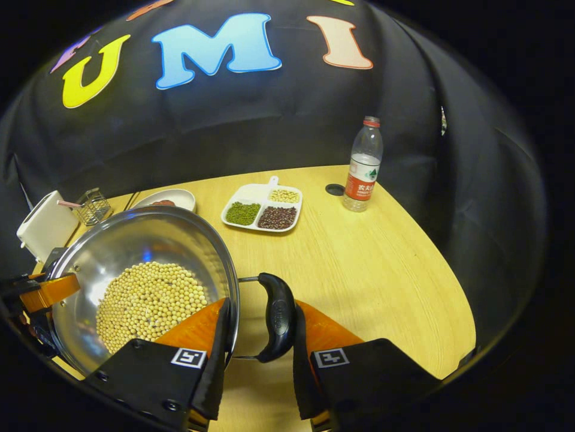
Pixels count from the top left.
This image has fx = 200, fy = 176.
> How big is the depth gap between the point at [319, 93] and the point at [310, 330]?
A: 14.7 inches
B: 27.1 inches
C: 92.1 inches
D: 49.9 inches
A
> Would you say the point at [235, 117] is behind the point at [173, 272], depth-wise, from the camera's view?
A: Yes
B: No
A
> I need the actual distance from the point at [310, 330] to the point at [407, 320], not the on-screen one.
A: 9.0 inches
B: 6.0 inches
A
